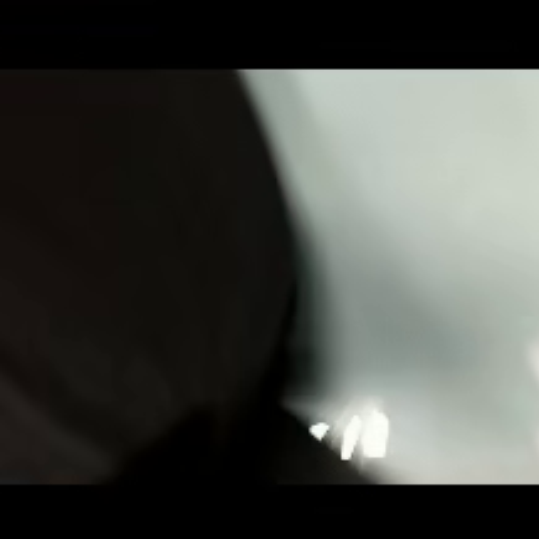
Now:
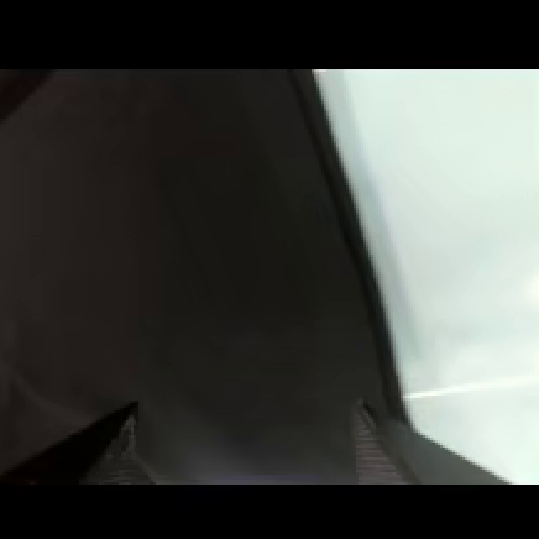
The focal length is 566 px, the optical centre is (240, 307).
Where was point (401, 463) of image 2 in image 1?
on the gripper
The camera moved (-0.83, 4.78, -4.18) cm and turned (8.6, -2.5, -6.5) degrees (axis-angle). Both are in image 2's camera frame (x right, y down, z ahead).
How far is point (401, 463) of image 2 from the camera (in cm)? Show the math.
Same point in image 1: it moves with the camera, so can't triangulate
Estimated depth ≈ 15.2 cm
